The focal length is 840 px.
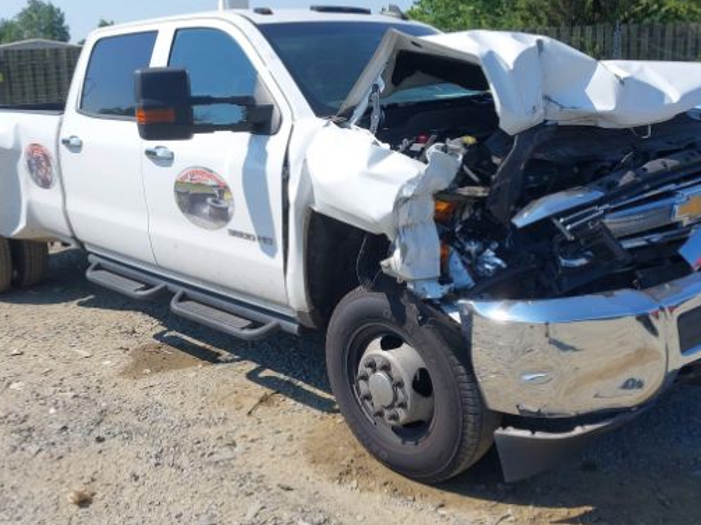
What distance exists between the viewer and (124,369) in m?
5.17

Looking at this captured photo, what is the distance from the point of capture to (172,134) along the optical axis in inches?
149

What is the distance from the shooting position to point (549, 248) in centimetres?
322

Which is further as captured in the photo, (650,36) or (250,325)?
(650,36)

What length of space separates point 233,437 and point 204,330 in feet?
5.54

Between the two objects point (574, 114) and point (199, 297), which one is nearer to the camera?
point (574, 114)

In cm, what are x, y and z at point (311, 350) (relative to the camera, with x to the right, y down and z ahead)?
(-24, 54, 525)

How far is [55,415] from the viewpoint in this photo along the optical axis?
4.56 m

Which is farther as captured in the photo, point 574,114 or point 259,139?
point 259,139

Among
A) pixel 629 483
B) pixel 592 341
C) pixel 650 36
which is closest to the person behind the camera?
pixel 592 341

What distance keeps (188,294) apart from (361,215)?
6.08 feet

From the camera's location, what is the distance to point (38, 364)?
17.5 feet

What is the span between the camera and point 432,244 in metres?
3.18

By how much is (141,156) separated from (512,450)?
2.79m

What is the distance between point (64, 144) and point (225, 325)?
2056 millimetres

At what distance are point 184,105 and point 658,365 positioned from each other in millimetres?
2271

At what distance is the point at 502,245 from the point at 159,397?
2341 mm

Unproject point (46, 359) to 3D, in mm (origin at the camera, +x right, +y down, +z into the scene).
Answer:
(-1923, 616, 5398)

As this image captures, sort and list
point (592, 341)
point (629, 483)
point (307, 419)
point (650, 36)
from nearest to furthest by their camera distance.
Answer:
point (592, 341), point (629, 483), point (307, 419), point (650, 36)

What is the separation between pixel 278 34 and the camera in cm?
442

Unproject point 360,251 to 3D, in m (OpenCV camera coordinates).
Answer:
(0.04, -0.05, 3.71)

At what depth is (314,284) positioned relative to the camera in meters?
3.96

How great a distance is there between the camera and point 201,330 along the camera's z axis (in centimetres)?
578
